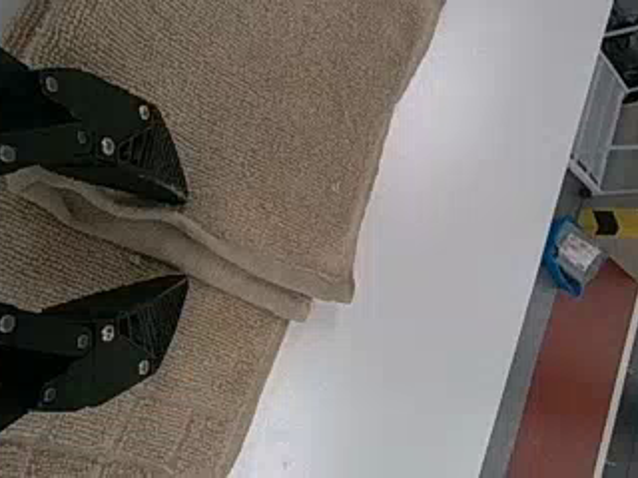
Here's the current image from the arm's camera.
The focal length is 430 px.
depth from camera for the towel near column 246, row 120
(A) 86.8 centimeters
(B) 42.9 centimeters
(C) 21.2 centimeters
(C)
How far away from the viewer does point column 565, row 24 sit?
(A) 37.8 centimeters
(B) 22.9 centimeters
(A)
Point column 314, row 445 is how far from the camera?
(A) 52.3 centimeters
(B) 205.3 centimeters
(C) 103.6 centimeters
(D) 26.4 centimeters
(D)
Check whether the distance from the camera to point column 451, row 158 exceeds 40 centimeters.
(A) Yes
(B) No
(B)
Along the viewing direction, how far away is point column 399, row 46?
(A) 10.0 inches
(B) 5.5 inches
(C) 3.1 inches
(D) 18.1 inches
(A)
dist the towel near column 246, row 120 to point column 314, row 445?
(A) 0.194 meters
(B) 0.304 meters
(A)
